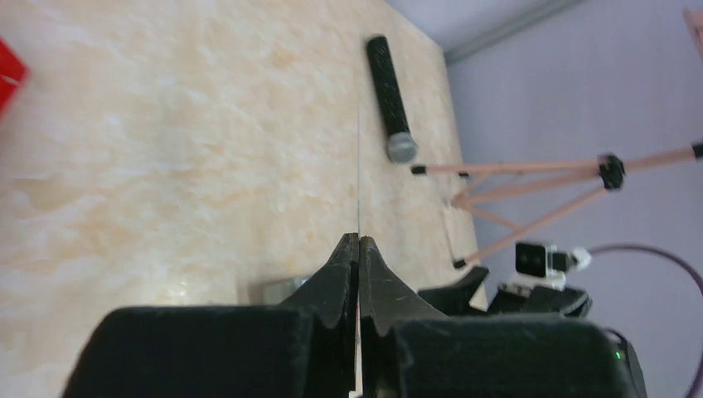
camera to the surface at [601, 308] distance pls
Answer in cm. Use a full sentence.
In this image, the depth of the surface at [601, 308] is roughly 72.7 cm.
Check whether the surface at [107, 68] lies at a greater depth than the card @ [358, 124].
No.
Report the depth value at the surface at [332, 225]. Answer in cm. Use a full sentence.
The range from the camera to the surface at [332, 225] is 49.0 cm.
